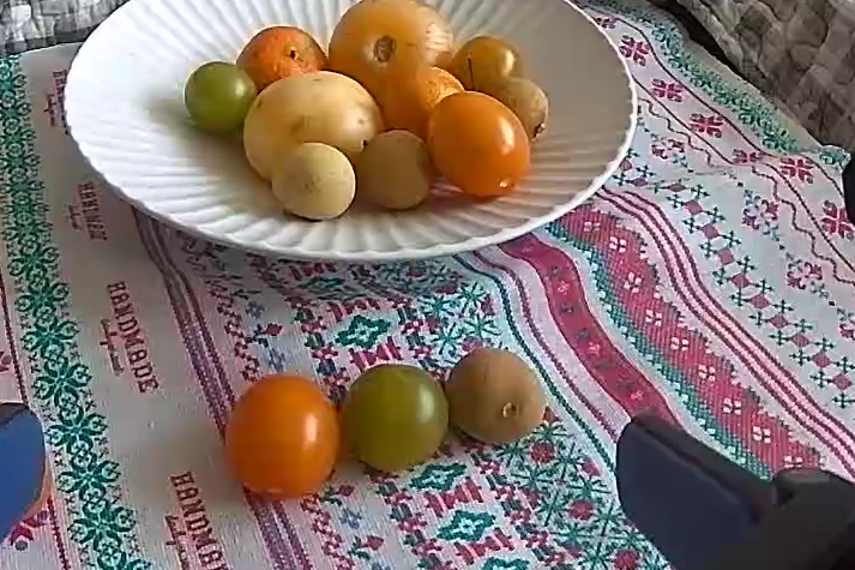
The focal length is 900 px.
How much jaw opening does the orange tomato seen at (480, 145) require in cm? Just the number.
3.6
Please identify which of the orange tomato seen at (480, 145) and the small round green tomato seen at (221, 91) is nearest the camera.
orange tomato
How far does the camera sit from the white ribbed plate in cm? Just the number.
31.7
